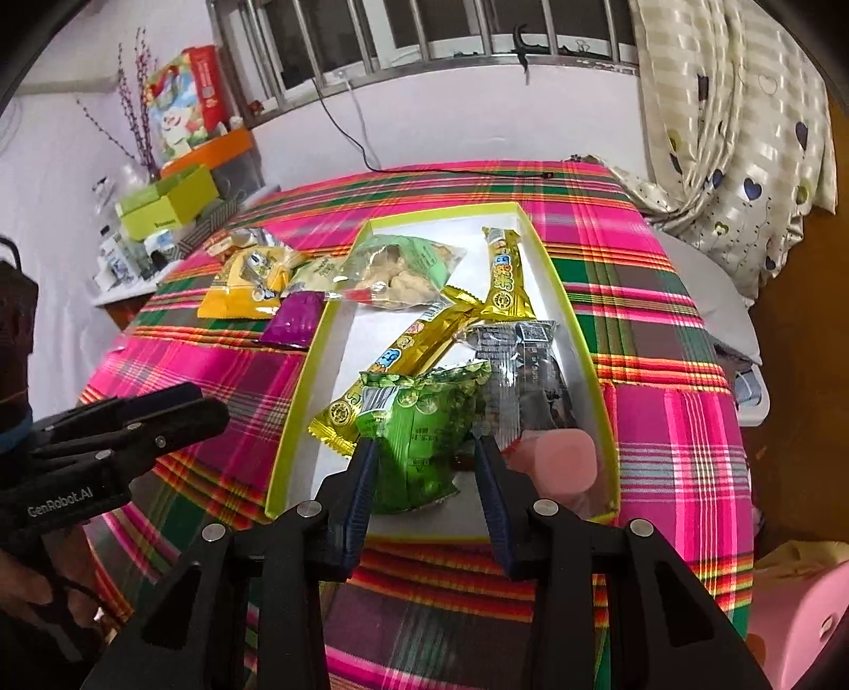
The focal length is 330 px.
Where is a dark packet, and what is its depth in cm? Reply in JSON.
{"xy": [526, 371], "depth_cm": 15.8}
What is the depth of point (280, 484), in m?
0.141
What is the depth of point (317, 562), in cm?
6.4
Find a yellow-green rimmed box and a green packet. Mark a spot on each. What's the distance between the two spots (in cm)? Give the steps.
Yellow-green rimmed box: at (297, 404), depth ≈ 16.8 cm
Green packet: at (418, 419), depth ≈ 13.0 cm
Gap in the image plane ≈ 6.7 cm
Depth gap = 16.8 − 13.0 = 3.8 cm
Distance = √(gap in the image plane² + depth gap²) = √(6.7² + 3.8²) = 7.7 cm
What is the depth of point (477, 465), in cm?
11.1
